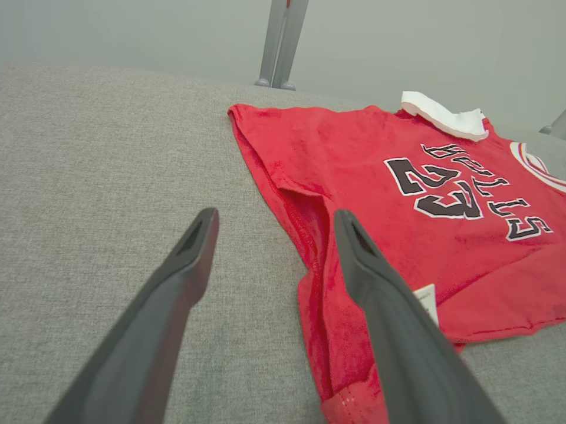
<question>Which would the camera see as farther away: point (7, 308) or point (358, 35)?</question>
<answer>point (358, 35)</answer>
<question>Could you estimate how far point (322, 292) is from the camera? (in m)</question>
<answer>0.183</answer>
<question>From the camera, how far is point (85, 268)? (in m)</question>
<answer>0.168</answer>
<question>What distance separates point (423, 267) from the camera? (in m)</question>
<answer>0.222</answer>
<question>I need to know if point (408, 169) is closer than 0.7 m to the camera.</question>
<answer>Yes.</answer>
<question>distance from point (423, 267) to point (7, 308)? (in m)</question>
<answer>0.267</answer>
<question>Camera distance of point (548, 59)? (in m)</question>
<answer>0.788</answer>
